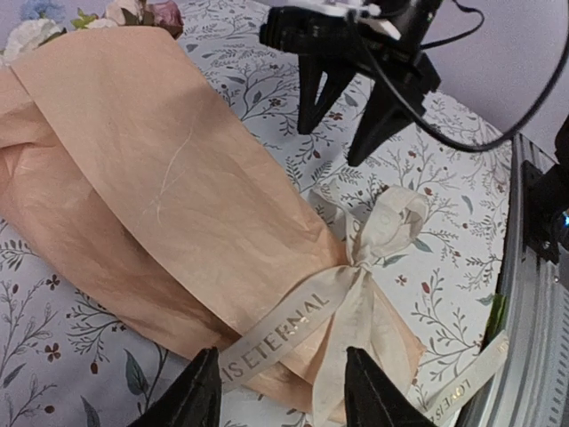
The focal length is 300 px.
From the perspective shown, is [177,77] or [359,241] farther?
[177,77]

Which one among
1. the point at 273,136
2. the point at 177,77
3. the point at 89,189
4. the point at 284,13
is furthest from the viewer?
the point at 273,136

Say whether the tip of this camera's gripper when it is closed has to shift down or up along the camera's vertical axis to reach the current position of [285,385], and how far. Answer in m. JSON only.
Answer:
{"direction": "down", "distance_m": 0.056}

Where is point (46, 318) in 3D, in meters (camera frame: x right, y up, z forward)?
(-0.173, -0.080, 0.166)

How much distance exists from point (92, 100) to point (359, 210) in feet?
0.783

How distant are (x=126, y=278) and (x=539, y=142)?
70.9cm

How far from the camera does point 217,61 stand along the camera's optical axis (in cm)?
38.6

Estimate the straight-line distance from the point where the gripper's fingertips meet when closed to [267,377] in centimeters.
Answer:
8.6

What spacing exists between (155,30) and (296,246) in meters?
0.256

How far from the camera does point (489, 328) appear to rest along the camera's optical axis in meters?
0.223

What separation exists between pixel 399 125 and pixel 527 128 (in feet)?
1.532

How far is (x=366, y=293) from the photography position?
180 mm

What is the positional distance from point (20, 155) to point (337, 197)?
279 millimetres

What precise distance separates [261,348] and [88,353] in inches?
4.91

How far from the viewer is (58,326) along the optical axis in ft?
0.545

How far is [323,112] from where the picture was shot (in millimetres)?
268

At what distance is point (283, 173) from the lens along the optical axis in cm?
24.4

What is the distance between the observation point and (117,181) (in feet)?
0.523

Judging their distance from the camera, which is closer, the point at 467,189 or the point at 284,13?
the point at 284,13

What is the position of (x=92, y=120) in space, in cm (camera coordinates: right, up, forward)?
(-12.2, 5.8, 16.5)

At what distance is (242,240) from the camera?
178 millimetres

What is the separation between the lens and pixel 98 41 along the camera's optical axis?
19.0 centimetres

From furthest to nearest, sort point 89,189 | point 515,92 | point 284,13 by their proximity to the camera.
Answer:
1. point 515,92
2. point 89,189
3. point 284,13

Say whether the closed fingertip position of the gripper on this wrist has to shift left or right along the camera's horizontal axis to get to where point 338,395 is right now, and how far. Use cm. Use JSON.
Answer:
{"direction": "right", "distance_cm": 3.2}

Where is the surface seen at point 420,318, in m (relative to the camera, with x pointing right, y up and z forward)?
(0.113, -0.089, 0.221)

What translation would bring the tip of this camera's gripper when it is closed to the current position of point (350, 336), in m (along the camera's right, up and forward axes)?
(0.039, -0.022, 0.068)

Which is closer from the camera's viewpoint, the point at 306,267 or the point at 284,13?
the point at 284,13
